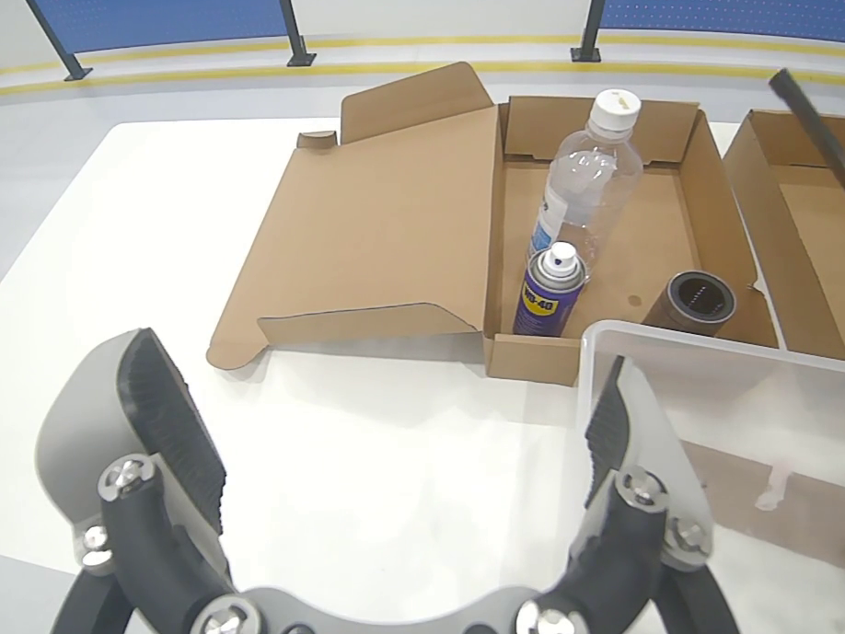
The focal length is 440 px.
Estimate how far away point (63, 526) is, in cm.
36.3
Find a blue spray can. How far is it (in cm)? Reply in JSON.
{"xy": [551, 289], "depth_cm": 32.0}
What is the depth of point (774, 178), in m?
0.393
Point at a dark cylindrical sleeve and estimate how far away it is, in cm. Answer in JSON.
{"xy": [697, 301], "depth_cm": 34.7}
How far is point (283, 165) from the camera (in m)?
0.581
